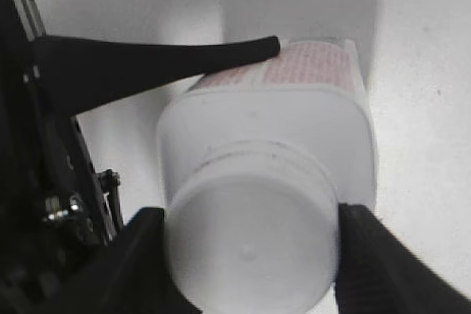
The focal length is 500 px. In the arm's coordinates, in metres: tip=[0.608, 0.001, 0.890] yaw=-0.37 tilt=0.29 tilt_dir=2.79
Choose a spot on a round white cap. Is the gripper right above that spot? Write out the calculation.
Round white cap: pixel (251, 254)
Going straight down, the gripper lands at: (253, 243)
Offset right in the image ≈ 0.003 m
Offset up in the image ≈ 0.006 m (measured in the arm's xy plane; from this camera angle, the point appears below the landing spot)
Image right, in the arm's axes = (cos(yaw), sin(yaw)) = (cos(-0.37), sin(-0.37)) = (0.932, -0.362)
Image up, in the arm's axes = (-sin(yaw), cos(yaw)) = (0.362, 0.932)
Move = offset right × image right + offset up × image up = 0.003 × (0.932, -0.362) + 0.006 × (0.362, 0.932) = (0.005, 0.005) m
Goal = tip + move = (0.608, 0.001) + (0.005, 0.005) = (0.613, 0.006) m
Length of the move = √(0.005² + 0.005²) = 0.007 m
Lined up (within 0.02 m)? 0.007 < 0.02, so yes
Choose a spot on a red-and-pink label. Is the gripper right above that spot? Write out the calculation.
Red-and-pink label: pixel (306, 67)
Going straight down, the gripper lands at: (253, 243)
Offset right in the image ≈ 0.004 m
Offset up in the image ≈ 0.033 m
Image right, in the arm's axes = (cos(yaw), sin(yaw)) = (cos(-0.37), sin(-0.37)) = (0.932, -0.362)
Image up, in the arm's axes = (-sin(yaw), cos(yaw)) = (0.362, 0.932)
Move = offset right × image right + offset up × image up = 0.004 × (0.932, -0.362) + 0.033 × (0.362, 0.932) = (0.016, 0.029) m
Goal = tip + move = (0.608, 0.001) + (0.016, 0.029) = (0.624, 0.030) m
Length of the move = √(0.016² + 0.029²) = 0.033 m
Lined up (within 0.02 m)? 0.033 ≥ 0.02, so no
